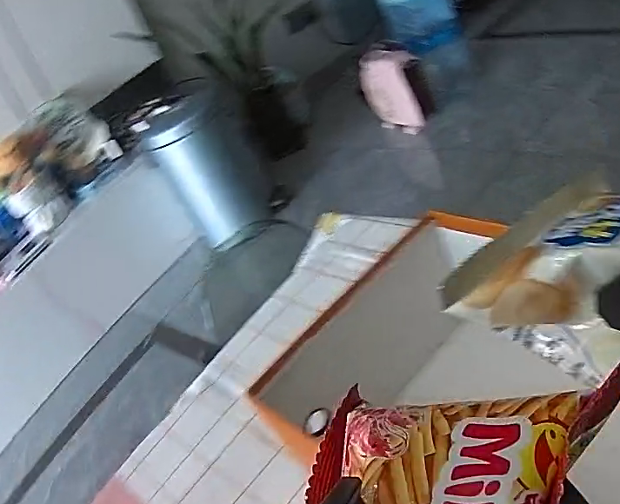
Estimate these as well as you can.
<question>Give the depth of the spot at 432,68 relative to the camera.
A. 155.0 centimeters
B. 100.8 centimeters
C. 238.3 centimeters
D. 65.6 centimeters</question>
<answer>C.</answer>
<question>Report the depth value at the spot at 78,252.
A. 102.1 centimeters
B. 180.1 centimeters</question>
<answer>B.</answer>
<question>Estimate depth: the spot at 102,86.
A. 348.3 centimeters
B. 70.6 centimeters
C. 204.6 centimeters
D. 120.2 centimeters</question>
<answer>C.</answer>
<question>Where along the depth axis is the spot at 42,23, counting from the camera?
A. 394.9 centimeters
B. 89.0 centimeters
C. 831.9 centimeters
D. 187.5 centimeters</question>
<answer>D.</answer>
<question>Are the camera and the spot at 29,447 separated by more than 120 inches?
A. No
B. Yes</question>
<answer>A.</answer>
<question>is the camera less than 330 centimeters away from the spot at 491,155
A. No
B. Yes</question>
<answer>B.</answer>
